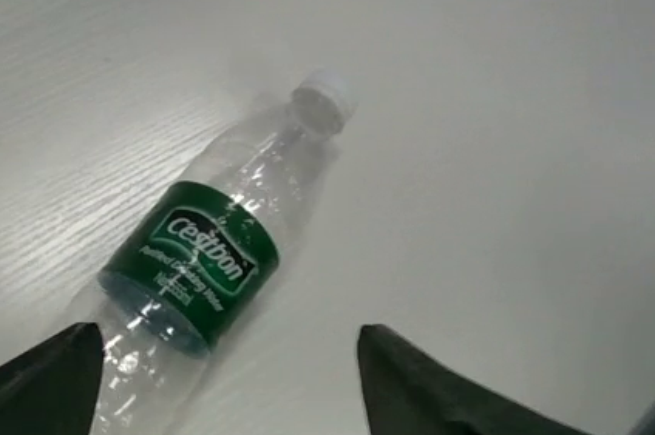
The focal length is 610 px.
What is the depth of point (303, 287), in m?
0.324
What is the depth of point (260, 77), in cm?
35.2
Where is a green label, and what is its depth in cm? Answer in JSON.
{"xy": [201, 253], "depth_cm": 24.5}
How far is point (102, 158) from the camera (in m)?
0.315
